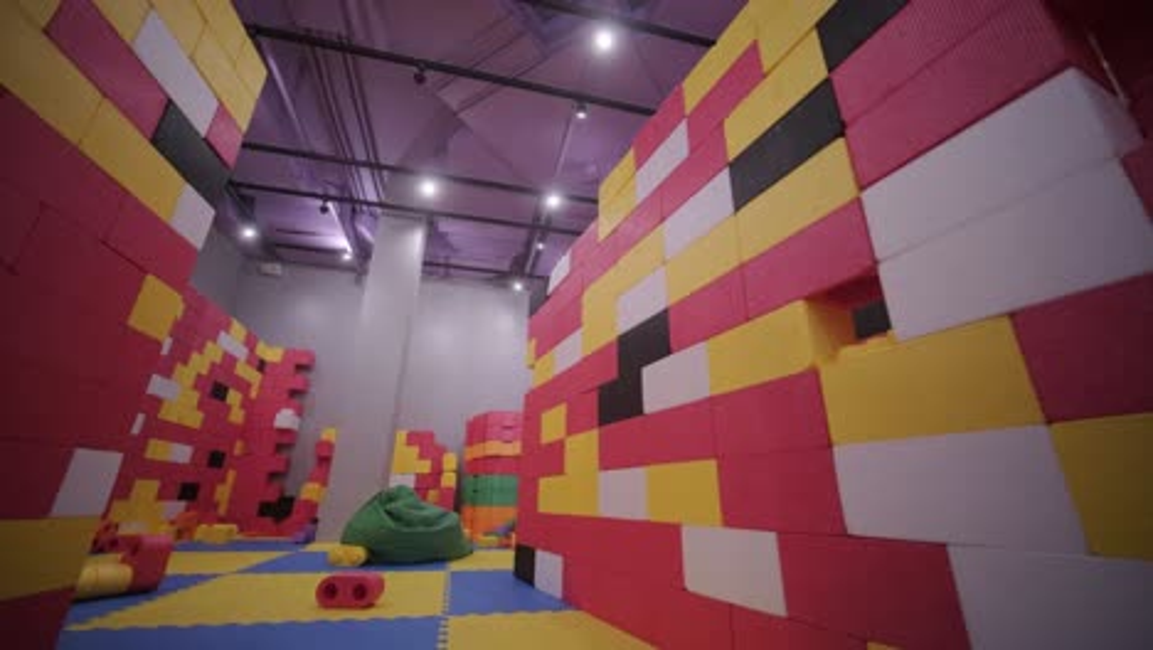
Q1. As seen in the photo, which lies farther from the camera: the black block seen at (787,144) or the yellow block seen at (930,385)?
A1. It would be the black block.

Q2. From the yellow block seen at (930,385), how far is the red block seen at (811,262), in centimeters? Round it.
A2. Roughly 26cm.

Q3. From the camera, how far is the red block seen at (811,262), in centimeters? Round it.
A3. Looks like 86cm.

